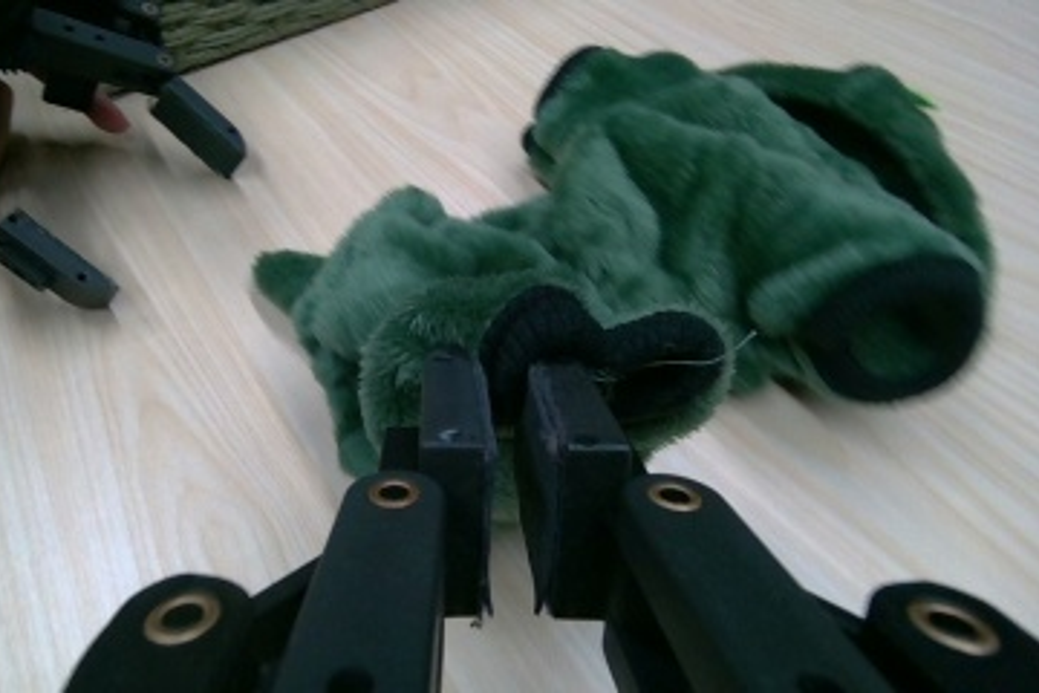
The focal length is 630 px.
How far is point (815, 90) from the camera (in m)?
0.22
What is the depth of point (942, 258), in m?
0.16
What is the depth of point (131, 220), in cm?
26.6
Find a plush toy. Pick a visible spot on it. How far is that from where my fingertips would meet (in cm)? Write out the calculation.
Where the fingertips would meet: pixel (484, 383), depth ≈ 11.2 cm
Plush toy: pixel (743, 249), depth ≈ 18.5 cm
Forward = object depth − fingertip depth = 18.5 − 11.2 = 7.3 cm
Right of the fingertips ≈ 8.2 cm
Down from the fingertips ≈ -3.5 cm
Total distance = √(forward² + right² + down²) = √(7.3² + 8.2² + (-3.5)²) = 11.5 cm
